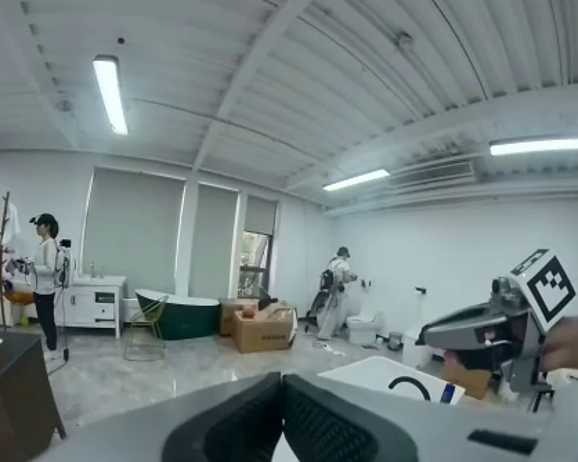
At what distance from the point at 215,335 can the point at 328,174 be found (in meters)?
3.13

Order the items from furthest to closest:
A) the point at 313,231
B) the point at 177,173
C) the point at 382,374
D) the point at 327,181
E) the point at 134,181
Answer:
1. the point at 313,231
2. the point at 327,181
3. the point at 177,173
4. the point at 134,181
5. the point at 382,374

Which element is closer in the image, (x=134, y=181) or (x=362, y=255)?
(x=134, y=181)

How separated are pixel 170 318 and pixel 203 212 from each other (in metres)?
1.94

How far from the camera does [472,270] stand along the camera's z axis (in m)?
2.48

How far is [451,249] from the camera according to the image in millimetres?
2813

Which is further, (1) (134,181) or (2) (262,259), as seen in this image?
(2) (262,259)

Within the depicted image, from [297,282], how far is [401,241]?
2295mm

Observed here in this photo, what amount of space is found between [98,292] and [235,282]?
2297 mm

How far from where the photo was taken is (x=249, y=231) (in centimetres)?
413.4

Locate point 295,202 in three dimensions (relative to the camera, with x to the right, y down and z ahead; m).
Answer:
(0.137, -0.629, 4.654)

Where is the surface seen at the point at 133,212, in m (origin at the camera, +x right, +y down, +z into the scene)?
(-2.514, -0.400, 2.970)

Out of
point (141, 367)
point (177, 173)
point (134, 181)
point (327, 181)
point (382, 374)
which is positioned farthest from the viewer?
point (327, 181)

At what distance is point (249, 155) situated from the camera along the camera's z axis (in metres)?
3.34

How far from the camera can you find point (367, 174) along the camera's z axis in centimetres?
284.6

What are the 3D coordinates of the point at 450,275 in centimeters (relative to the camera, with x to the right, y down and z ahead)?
(251.4, 59.4, 273.9)

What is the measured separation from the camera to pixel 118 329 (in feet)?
7.10

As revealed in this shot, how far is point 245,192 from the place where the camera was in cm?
408.1

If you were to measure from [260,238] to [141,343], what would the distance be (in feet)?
9.48

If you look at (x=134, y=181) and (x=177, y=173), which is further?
(x=177, y=173)

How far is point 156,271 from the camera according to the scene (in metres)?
3.10

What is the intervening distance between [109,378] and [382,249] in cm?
451.6

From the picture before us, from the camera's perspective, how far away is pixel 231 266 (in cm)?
382.8
